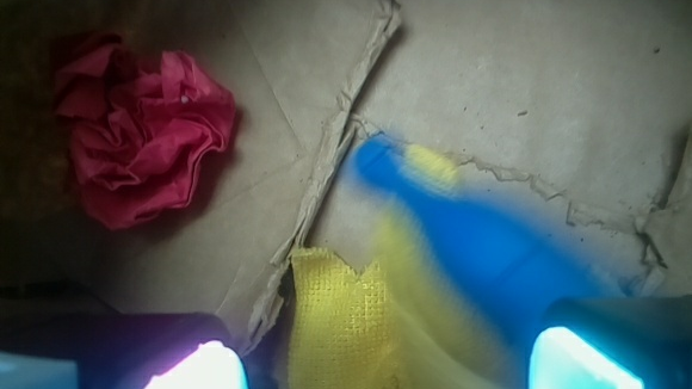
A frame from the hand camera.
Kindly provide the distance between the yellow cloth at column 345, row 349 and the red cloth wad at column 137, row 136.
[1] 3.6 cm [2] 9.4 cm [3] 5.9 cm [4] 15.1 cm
[2] 9.4 cm

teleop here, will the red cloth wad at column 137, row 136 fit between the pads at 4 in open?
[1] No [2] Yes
[2] Yes

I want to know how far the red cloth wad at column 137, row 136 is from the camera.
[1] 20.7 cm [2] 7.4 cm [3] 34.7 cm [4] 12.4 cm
[4] 12.4 cm

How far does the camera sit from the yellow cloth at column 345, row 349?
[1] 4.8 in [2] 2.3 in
[1] 4.8 in

